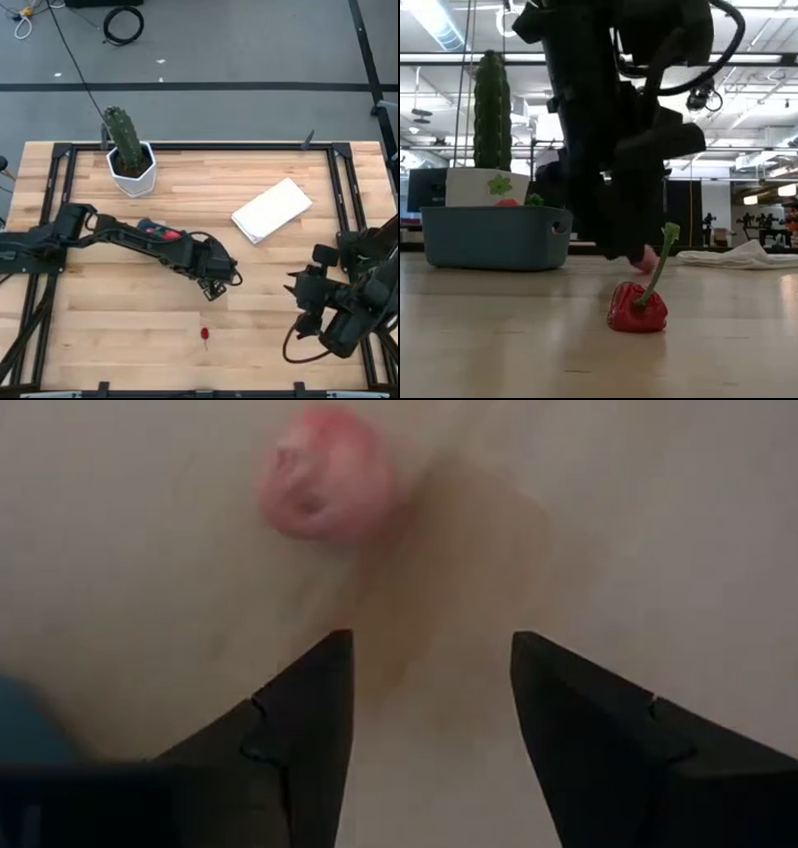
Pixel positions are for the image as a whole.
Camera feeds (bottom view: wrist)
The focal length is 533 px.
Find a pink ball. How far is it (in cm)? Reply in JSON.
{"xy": [325, 474], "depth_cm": 10.6}
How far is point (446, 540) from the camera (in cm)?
11.9
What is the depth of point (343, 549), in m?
0.120
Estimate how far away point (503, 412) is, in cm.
11.7
